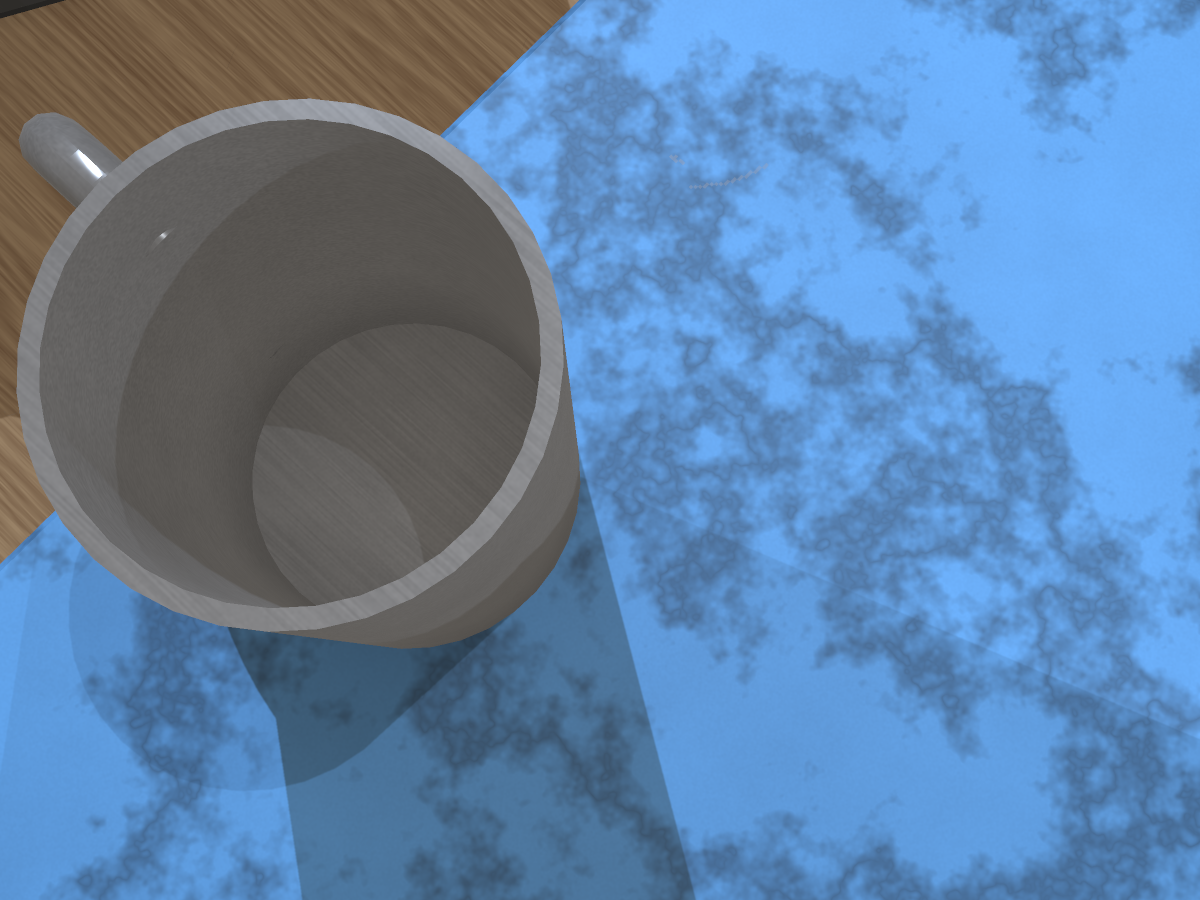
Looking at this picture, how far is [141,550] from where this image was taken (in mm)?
179

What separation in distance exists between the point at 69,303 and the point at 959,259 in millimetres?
189

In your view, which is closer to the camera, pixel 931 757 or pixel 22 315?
pixel 931 757

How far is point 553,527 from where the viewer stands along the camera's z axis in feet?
0.755

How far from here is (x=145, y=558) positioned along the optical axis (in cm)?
17.5

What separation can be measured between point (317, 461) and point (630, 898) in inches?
4.39

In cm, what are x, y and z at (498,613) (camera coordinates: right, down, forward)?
(-2.0, 3.2, 25.6)

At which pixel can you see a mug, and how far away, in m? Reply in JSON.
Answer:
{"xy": [300, 375], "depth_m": 0.279}

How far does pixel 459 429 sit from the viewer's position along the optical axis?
27.7cm

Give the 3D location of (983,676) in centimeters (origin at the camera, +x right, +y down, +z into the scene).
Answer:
(8.0, 4.7, 27.1)

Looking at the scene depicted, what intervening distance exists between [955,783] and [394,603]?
15.1cm

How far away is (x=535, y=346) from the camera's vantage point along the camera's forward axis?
0.230 meters

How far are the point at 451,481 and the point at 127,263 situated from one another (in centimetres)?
9.9

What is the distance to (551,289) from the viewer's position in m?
0.173

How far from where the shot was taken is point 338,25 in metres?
1.309

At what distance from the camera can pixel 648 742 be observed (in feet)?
0.883

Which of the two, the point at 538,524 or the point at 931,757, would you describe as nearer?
the point at 538,524

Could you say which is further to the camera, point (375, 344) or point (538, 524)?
point (375, 344)
